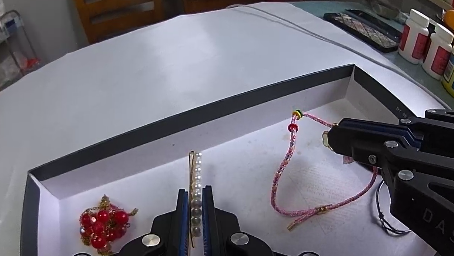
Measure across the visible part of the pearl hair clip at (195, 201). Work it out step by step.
Physical span ≈ 5.4 cm
Edges: (195, 151), (195, 237)
Span in the image = 237 − 151 = 86 px
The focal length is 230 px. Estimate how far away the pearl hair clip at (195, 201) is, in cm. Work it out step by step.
Depth = focal length × physical span / span in the image = 230 × 5.4 / 86 = 14.4 cm
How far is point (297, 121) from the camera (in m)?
0.183
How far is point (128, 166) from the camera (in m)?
0.159
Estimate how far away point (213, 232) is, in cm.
8.2
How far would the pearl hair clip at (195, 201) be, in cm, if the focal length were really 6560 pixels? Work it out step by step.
Depth = focal length × physical span / span in the image = 6560 × 5.4 / 86 = 411.9 cm
